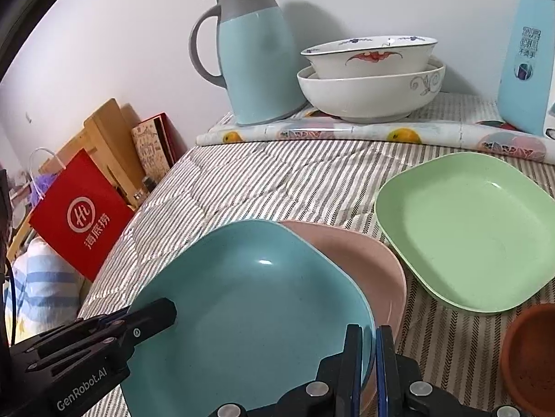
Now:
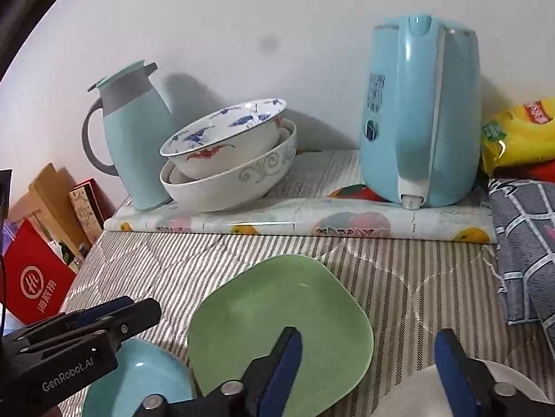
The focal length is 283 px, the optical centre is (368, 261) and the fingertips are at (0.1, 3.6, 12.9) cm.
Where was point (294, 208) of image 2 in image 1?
[454, 124]
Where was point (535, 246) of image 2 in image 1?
out of view
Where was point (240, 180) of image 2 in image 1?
[409, 87]
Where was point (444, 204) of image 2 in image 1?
out of view
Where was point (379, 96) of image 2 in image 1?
[534, 45]
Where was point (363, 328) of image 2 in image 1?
out of view
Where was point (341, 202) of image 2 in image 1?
[494, 128]
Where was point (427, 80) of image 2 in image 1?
out of view
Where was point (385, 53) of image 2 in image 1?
[538, 14]
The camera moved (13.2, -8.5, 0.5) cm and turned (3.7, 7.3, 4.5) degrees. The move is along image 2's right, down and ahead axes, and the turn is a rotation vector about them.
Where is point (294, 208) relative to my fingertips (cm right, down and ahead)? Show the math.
In image 1: (454, 124)
Lens distortion: too large to triangulate
Estimated depth ~ 30.1 cm
Right of the camera ~ -8.2 cm
Down from the camera ~ -5.9 cm
Offset = (right, down, depth) - fingertips = (-8.2, -5.9, 30.1) - (0.1, 3.6, 12.9) = (-8.3, -9.5, 17.2) cm
Would the fingertips close on that exact spot? no
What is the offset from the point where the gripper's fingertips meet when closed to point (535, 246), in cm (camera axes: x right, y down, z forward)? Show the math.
In image 1: out of view, so can't triangulate
Estimated depth ~ 19.9 cm
Right of the camera ~ 13.5 cm
Down from the camera ~ -1.2 cm
Offset = (right, down, depth) - fingertips = (13.5, -1.2, 19.9) - (0.1, 3.6, 12.9) = (13.4, -4.8, 7.0) cm
Would the fingertips close on that exact spot? no
